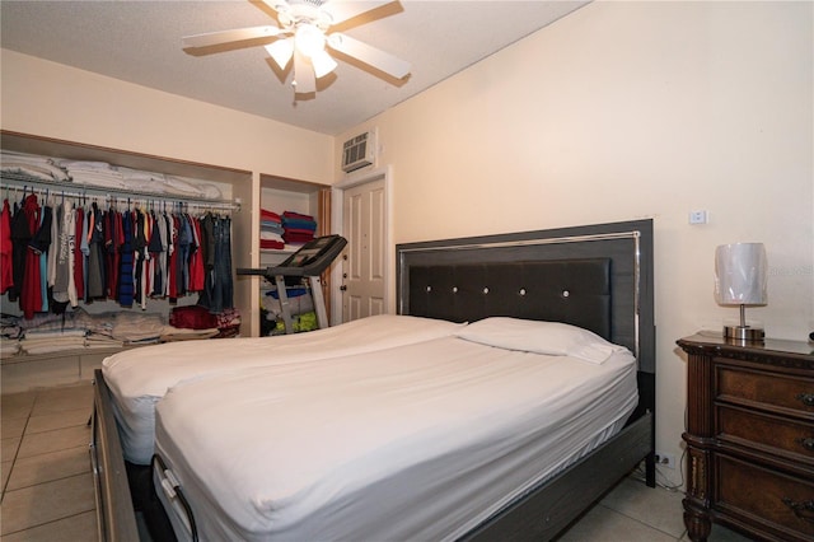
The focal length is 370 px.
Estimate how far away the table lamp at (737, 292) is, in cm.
144.9
